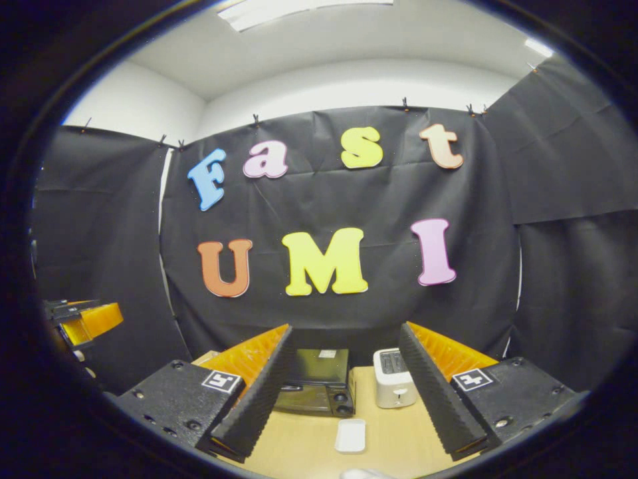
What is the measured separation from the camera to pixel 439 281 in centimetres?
77.8

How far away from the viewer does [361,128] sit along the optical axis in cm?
91.1

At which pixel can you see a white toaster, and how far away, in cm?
(393, 386), 40.5 cm

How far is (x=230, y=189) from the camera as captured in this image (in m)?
0.97

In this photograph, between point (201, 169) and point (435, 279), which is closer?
point (435, 279)

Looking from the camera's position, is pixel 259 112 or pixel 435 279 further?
pixel 259 112

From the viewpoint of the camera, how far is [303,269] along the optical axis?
91.5cm

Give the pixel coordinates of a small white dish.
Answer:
(350,436)

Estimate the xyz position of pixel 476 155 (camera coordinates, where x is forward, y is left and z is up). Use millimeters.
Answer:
(761, -763, 485)

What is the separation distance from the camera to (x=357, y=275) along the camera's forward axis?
2.844ft

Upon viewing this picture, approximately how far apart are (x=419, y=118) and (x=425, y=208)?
1.922 ft

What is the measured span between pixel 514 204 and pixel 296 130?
1.16 m

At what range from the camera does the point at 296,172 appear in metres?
0.95

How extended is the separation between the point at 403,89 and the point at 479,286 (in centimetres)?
129.5

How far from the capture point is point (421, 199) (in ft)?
2.73

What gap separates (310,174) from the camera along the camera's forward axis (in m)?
0.94

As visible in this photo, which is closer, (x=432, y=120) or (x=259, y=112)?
(x=432, y=120)

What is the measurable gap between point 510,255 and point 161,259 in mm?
1739

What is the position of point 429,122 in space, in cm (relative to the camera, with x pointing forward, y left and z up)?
(84.8, -55.8, 70.5)
